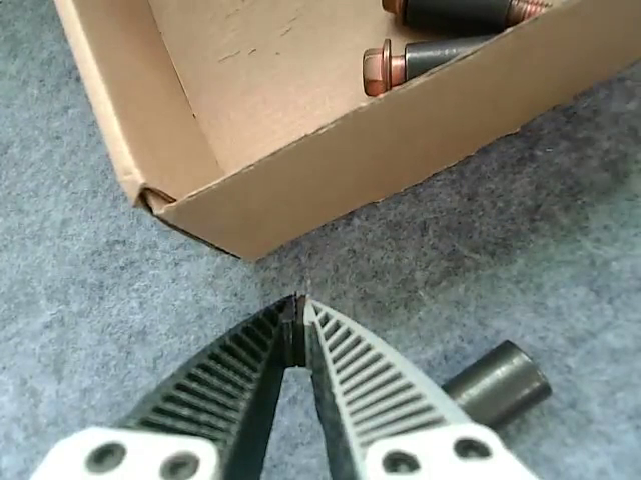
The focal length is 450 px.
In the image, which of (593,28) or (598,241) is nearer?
(593,28)

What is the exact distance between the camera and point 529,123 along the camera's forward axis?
0.504 ft

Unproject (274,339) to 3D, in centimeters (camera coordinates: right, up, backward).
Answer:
(-1.1, -2.5, -11.2)

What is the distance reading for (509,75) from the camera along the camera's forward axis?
11.7 centimetres

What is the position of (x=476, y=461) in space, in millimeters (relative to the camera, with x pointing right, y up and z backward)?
(24, -35, -71)

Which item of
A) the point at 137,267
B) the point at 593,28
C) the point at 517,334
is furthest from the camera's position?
the point at 137,267

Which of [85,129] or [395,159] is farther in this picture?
[85,129]

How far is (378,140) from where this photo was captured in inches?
4.67

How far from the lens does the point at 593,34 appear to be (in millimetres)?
116

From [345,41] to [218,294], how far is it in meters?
0.109

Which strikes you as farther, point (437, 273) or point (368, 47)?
point (368, 47)

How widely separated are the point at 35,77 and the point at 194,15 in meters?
0.087

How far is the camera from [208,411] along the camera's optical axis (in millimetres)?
86

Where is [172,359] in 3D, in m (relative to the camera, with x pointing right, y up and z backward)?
(-0.052, -0.043, -0.160)

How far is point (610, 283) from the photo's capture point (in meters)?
0.134

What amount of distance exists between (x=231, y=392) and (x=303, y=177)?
2.18 inches

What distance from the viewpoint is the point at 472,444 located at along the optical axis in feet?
0.247

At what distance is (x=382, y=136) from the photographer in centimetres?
11.7

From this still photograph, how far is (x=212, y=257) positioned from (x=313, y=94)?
0.239 ft

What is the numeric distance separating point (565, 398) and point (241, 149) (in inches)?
5.29

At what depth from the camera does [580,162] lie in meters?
0.146

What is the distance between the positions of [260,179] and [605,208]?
0.107 meters

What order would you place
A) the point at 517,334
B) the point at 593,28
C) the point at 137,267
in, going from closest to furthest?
the point at 593,28
the point at 517,334
the point at 137,267
